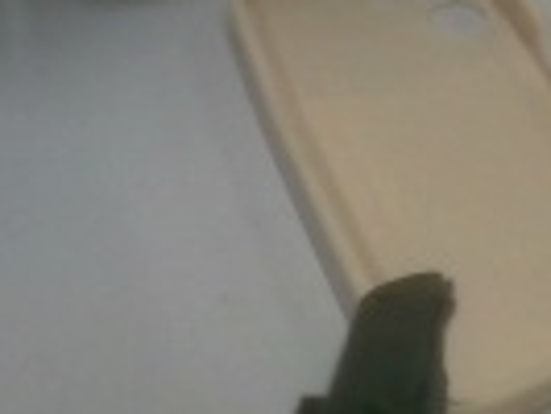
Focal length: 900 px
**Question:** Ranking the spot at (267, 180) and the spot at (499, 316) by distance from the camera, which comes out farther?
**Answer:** The spot at (267, 180).

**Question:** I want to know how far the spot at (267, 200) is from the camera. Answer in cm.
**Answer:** About 24.3 cm.

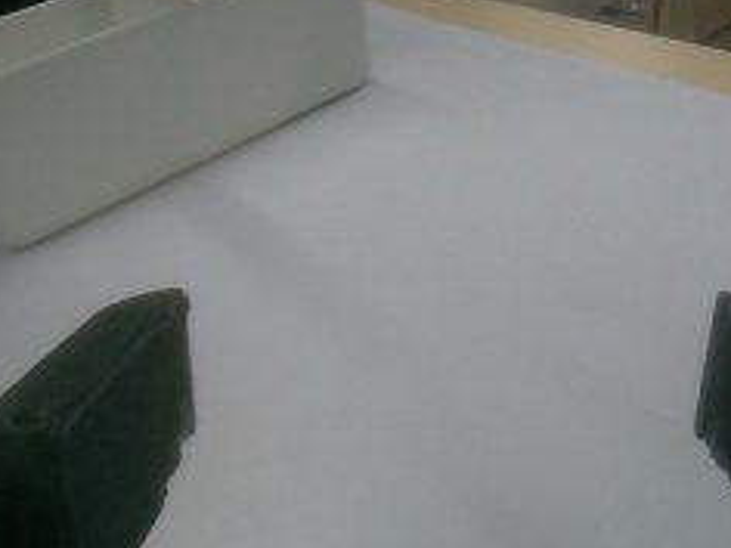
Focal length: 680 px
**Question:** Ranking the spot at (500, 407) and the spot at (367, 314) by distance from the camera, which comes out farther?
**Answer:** The spot at (367, 314).

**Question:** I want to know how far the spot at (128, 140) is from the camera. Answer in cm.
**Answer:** About 38.1 cm.

